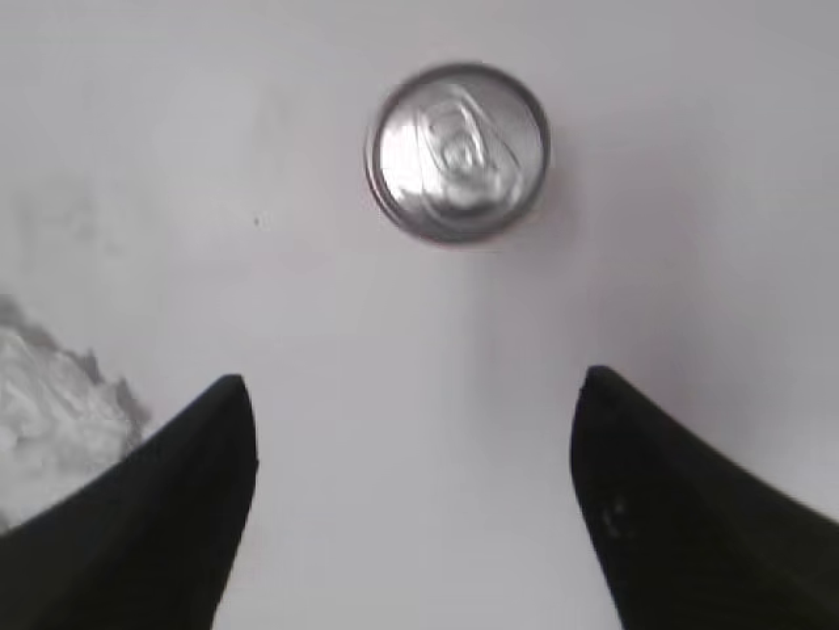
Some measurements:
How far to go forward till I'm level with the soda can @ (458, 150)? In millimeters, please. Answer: Approximately 85 millimeters
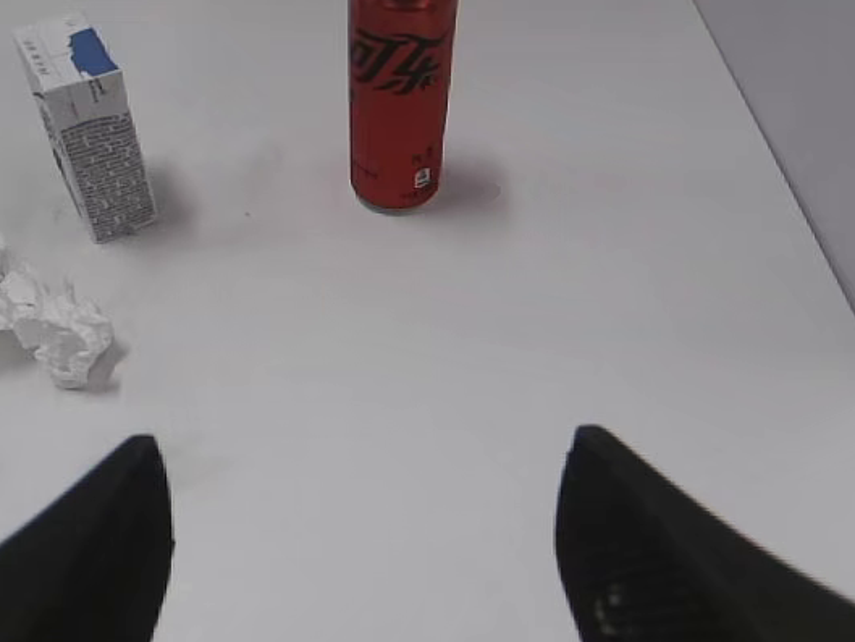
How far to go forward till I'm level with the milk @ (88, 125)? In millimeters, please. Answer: Approximately 315 millimeters
